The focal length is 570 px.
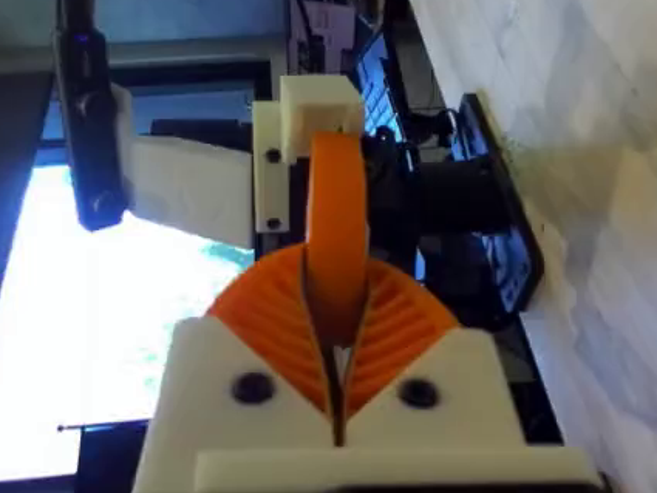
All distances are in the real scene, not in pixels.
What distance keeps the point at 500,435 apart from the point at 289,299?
0.067 metres

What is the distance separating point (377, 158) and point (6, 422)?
2.533 m

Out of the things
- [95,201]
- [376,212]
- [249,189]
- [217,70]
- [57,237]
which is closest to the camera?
[249,189]

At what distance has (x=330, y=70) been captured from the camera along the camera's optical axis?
191.5 centimetres

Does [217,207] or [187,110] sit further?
[187,110]

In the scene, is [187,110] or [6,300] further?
[187,110]

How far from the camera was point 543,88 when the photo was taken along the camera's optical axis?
15.07 inches

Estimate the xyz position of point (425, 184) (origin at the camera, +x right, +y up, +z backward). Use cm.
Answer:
(7.9, 5.1, -45.9)

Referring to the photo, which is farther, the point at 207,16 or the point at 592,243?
the point at 207,16

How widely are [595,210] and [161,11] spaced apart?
10.596 feet

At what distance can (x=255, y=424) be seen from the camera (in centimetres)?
12.0

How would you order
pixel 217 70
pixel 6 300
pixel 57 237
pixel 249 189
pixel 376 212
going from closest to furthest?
pixel 249 189
pixel 376 212
pixel 6 300
pixel 57 237
pixel 217 70

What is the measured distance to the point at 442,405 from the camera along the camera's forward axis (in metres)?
0.128

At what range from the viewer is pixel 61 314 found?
2686 millimetres

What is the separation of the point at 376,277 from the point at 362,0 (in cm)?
157.3

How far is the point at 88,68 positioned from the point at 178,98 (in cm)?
319.2

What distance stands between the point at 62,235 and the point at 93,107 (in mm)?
2832

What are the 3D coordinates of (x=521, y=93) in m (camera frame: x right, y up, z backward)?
(0.144, 0.114, -0.418)

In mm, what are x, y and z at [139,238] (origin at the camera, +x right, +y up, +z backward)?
(-1001, 42, -3005)

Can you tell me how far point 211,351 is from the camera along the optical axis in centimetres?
13.7

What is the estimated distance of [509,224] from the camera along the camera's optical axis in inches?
17.28

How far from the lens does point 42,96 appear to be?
3213mm

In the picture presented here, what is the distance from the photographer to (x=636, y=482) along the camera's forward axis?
311mm
